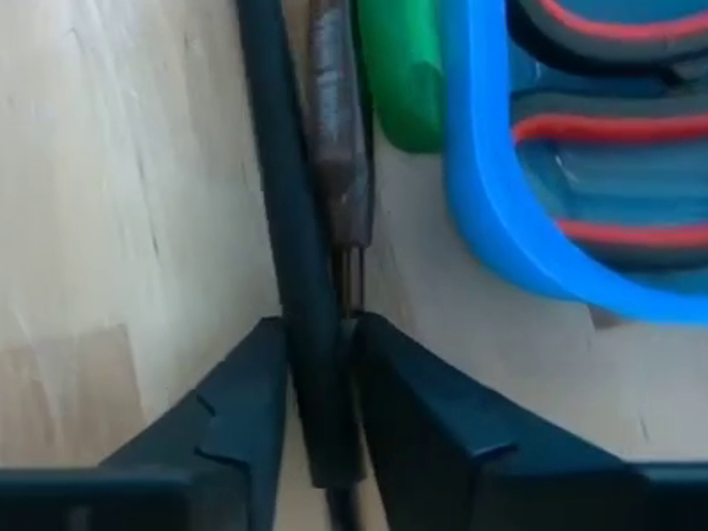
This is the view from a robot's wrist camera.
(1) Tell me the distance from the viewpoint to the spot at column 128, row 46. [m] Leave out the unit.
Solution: 0.089
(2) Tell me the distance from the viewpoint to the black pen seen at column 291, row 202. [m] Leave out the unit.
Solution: 0.086
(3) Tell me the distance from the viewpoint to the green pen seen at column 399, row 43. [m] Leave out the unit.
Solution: 0.081
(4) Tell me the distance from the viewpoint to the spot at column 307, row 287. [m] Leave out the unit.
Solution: 0.086
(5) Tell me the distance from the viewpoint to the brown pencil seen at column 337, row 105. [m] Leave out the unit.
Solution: 0.085
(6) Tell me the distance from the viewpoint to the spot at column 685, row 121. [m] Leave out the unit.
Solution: 0.092
